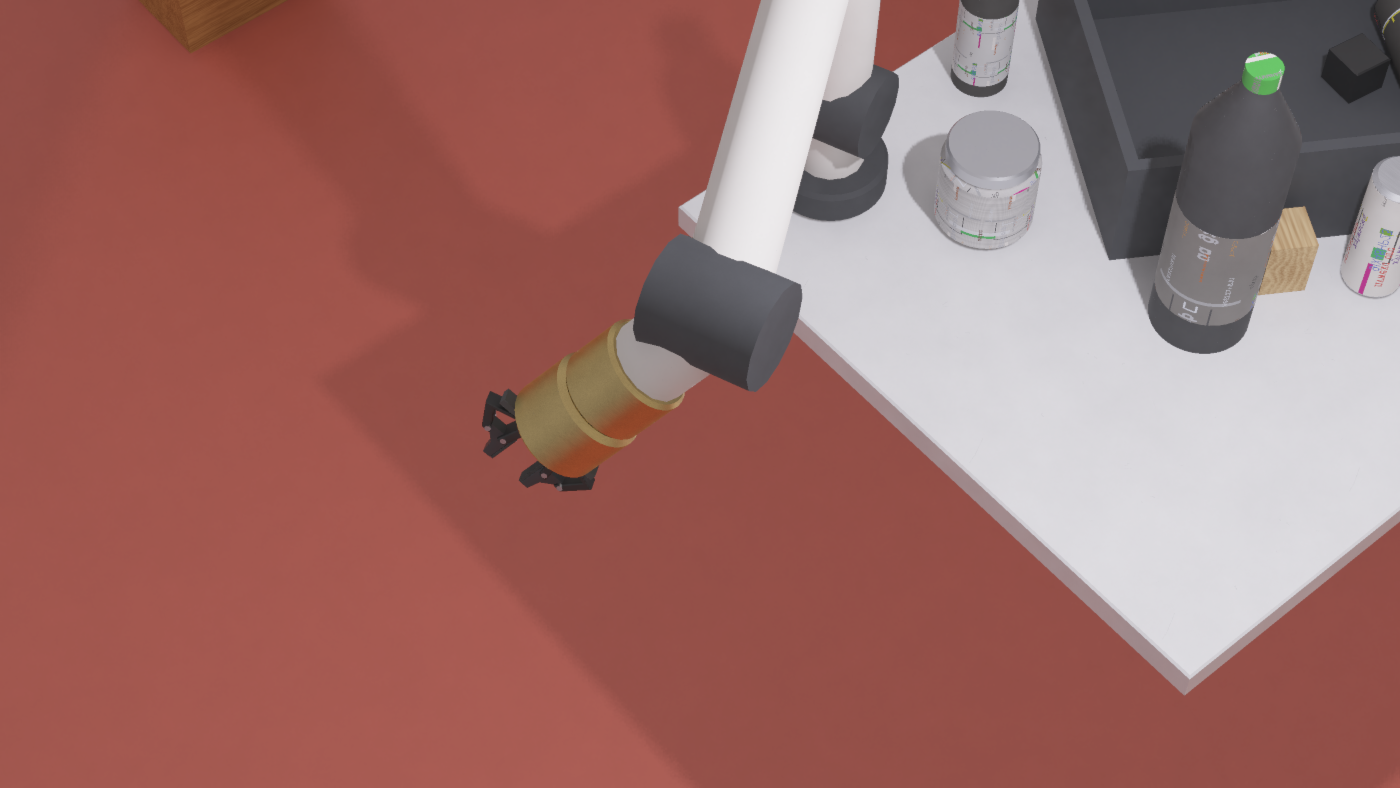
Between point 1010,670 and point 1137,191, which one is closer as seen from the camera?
point 1137,191

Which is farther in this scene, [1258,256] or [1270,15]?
[1270,15]

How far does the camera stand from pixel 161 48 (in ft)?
11.626

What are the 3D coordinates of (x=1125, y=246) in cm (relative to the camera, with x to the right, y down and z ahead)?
(37.5, -13.0, 222.7)

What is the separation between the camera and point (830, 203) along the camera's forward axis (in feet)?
7.349

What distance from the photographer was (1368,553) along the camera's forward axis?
3.062 m

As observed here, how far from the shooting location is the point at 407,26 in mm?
3572

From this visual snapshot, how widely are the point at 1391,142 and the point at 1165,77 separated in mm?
268

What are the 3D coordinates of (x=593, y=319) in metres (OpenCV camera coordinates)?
(-0.138, -0.096, 3.265)

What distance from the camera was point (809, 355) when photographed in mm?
3233

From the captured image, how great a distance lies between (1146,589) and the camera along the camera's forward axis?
6.688ft

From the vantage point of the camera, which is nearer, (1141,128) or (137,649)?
(1141,128)

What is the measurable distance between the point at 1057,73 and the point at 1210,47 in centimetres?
15.7

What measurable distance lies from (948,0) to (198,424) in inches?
48.60

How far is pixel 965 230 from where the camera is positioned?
222.6 cm

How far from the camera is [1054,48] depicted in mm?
2352

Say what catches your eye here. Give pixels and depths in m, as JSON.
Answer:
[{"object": "jar", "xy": [988, 179], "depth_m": 2.171}, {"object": "cube", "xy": [1355, 68], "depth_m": 2.320}]

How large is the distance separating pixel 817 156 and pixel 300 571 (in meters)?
1.084
